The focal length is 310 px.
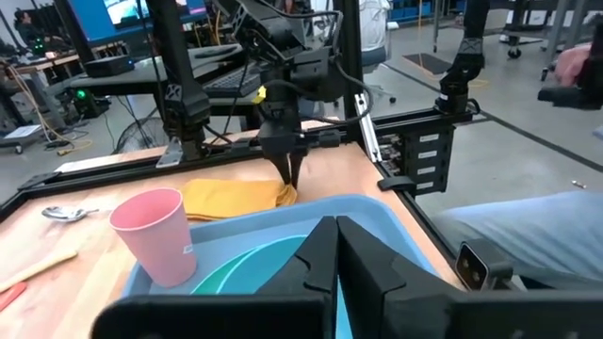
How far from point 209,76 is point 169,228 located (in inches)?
35.15

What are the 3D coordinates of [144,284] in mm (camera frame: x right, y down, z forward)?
(-203, 144, 386)

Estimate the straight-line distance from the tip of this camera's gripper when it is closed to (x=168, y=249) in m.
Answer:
0.31

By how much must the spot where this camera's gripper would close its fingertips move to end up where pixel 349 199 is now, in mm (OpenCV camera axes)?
(59, 22, 362)

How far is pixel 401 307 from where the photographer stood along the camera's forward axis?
5.1 cm

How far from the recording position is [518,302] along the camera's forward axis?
0.04 meters

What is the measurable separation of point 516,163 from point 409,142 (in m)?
1.80

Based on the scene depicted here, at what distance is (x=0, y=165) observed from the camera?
3.10 m

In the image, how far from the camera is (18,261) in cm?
47.2

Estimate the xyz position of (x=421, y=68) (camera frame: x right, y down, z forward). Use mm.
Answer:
(1604, -1421, 4136)

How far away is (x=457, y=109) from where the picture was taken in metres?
0.70

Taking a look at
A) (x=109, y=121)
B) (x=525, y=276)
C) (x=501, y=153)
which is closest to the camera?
(x=525, y=276)

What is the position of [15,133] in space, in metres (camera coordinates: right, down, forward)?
(-3.383, -0.460, 3.541)

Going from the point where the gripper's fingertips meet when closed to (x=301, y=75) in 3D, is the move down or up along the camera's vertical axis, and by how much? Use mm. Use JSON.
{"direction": "up", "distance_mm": 159}

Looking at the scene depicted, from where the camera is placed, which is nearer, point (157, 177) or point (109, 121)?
point (157, 177)

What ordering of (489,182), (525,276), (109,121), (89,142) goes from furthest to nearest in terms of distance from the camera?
(109,121), (89,142), (489,182), (525,276)

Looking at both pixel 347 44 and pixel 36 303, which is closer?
pixel 36 303

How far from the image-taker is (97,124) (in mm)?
3907

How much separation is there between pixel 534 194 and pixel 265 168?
180.2 cm

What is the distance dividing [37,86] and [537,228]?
4801mm

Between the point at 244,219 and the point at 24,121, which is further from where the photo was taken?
the point at 24,121

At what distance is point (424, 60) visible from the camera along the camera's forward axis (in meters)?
4.38

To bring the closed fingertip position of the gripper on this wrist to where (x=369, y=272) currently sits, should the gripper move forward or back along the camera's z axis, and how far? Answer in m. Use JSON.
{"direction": "back", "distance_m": 0.043}

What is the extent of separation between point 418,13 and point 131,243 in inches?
246.17

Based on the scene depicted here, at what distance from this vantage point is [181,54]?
572 mm

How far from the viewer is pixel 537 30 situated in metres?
3.73

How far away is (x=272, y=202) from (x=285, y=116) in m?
0.14
